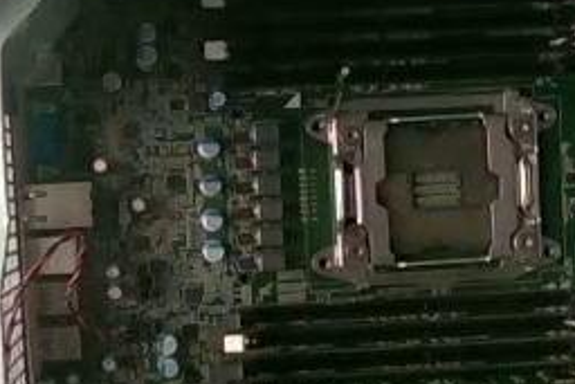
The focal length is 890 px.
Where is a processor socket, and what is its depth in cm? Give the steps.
Pixel: (436, 171)
Edges: (332, 194), (538, 185)
Apparent size = √((538 − 332)² + (194 − 185)²) = 206 px
Physical size ≈ 8.4 cm
Distance = focal length × physical size / apparent size = 890 × 8.4 / 206 = 36.3 cm
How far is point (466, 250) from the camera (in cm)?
35.9
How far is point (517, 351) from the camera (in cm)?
36.1
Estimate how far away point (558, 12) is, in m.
0.354
